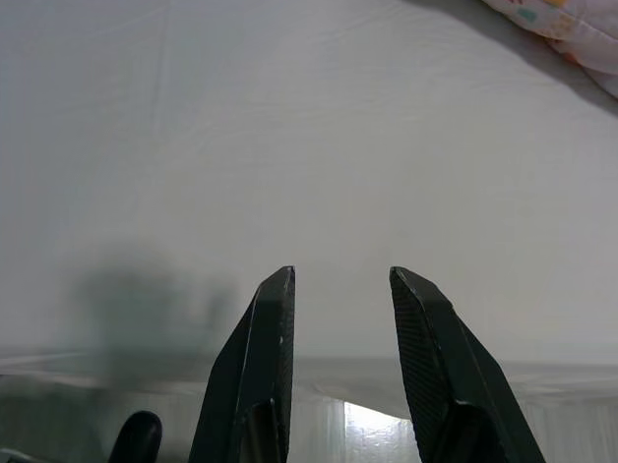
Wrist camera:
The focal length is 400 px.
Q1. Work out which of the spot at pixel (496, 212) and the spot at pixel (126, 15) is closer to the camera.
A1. Going with the spot at pixel (496, 212).

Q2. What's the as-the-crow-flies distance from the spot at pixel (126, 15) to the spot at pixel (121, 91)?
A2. I get 9.5 cm.

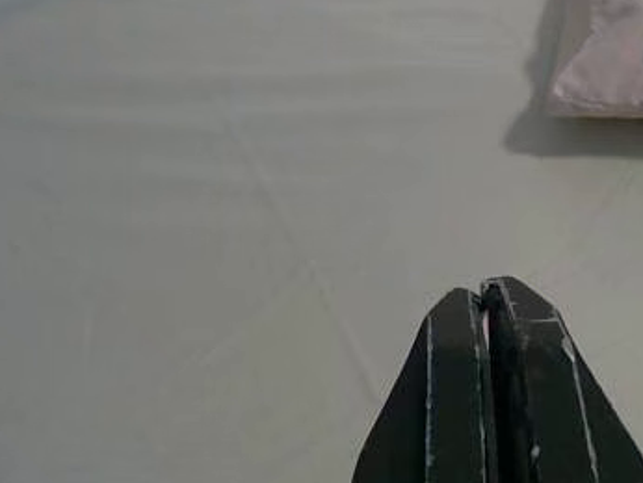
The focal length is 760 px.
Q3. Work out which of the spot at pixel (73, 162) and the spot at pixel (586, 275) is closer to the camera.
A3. Going with the spot at pixel (586, 275).

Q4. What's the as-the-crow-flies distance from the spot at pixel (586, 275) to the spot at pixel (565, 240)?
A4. I get 3.2 cm.

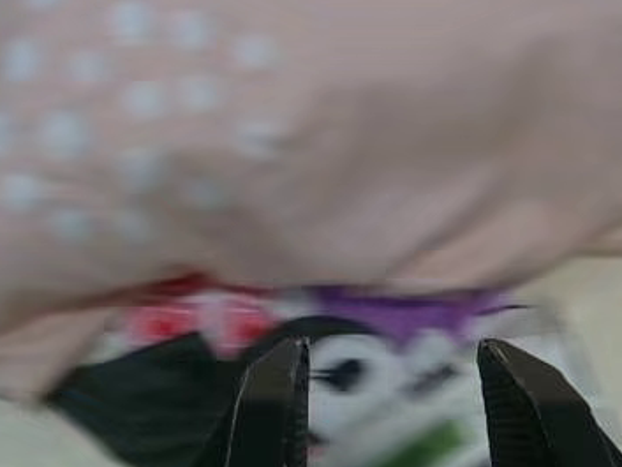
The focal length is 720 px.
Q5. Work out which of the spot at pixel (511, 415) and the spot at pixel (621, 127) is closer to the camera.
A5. Going with the spot at pixel (511, 415).

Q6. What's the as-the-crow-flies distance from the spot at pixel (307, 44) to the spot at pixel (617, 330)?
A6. I get 18.2 cm.

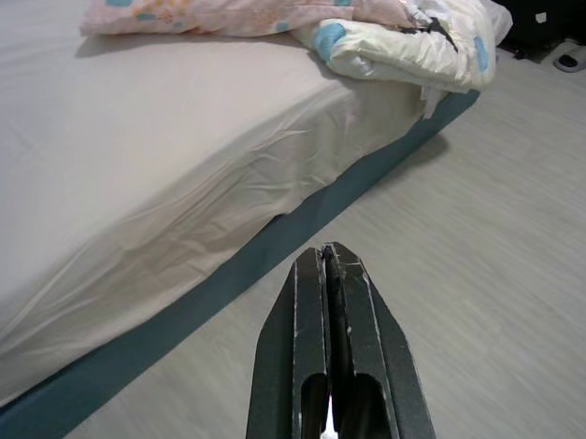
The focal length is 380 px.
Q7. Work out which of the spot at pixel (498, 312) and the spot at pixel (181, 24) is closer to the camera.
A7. Going with the spot at pixel (181, 24).

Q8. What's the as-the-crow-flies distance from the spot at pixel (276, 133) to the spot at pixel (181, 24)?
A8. I get 31.2 cm.

